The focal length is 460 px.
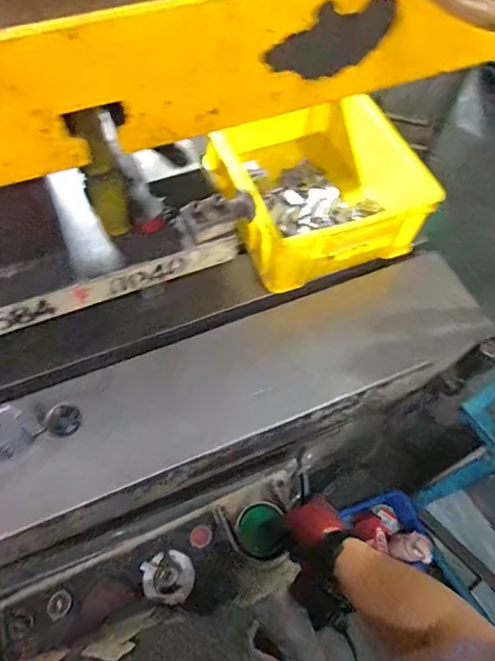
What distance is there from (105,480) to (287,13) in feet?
1.840

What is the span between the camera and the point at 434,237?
6.627 feet

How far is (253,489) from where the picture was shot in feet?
2.298

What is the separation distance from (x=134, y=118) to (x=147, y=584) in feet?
1.915

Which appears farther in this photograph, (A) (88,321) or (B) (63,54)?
(A) (88,321)

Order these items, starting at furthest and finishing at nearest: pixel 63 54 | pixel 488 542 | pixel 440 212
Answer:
pixel 440 212
pixel 488 542
pixel 63 54

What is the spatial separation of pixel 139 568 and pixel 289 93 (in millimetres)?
611

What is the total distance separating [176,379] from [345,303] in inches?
10.64

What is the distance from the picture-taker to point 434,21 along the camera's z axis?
31.9 cm

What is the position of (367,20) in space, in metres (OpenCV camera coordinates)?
(0.079, -0.204, 0.300)

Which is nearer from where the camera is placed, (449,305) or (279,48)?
(279,48)

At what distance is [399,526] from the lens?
4.433ft

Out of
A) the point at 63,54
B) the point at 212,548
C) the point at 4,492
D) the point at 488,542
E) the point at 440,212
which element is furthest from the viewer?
the point at 440,212

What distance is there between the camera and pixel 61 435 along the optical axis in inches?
23.91

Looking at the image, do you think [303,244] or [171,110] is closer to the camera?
[171,110]

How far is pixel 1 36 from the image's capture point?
23.1 cm

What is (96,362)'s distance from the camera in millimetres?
655

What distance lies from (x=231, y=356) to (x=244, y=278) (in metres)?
0.132

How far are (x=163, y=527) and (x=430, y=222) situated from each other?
179.7 centimetres

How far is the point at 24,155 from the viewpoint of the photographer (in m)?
0.283

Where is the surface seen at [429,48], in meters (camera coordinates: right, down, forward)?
(0.135, -0.208, 0.337)

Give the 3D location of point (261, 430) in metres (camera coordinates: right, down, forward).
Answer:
(0.019, 0.134, 0.610)

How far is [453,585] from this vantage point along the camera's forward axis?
4.110 ft
